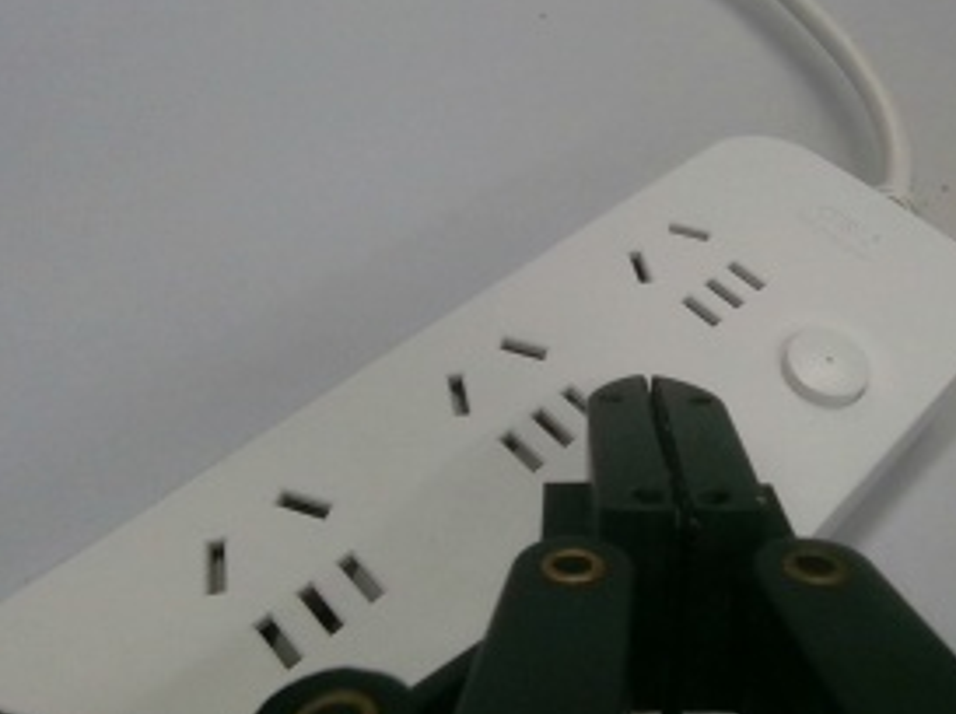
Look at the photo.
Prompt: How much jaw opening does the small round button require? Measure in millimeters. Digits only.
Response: 14

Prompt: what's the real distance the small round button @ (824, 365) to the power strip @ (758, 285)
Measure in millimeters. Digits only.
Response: 21

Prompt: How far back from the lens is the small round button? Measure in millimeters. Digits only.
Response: 125

